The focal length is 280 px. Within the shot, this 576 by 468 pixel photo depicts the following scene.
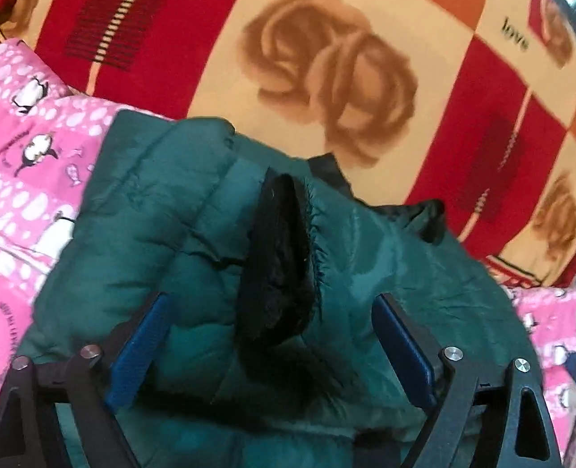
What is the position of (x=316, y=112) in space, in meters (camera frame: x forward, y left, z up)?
(0.263, -0.031, 0.124)

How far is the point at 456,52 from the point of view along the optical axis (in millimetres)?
228

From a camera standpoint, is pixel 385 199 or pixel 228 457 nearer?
pixel 228 457

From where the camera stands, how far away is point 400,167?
11.45 inches

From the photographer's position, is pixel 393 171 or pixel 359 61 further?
pixel 393 171

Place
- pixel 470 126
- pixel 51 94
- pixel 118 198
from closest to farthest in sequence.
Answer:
pixel 118 198
pixel 51 94
pixel 470 126

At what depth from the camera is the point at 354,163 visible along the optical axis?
28.7 cm

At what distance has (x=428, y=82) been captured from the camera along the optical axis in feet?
0.816

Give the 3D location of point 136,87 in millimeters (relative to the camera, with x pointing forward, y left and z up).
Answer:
(235, 163, 159)

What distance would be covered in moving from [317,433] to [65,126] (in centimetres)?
32.3

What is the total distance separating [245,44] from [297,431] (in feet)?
1.064

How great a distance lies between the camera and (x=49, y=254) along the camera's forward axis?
0.130 m

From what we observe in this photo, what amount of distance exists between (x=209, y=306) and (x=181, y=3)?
307 millimetres

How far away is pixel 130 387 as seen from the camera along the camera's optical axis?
0.219 ft

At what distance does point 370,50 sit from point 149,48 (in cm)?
23.8

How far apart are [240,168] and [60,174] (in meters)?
0.149

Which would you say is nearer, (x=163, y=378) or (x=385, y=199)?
(x=163, y=378)

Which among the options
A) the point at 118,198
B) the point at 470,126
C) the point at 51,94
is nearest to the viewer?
the point at 118,198

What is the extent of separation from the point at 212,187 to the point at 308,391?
0.435 ft

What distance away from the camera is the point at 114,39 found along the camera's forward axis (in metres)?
0.208

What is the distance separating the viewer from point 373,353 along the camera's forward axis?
0.494 ft

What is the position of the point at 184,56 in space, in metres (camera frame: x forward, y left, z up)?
(0.230, 0.106, 0.185)

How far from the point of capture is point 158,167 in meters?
0.153
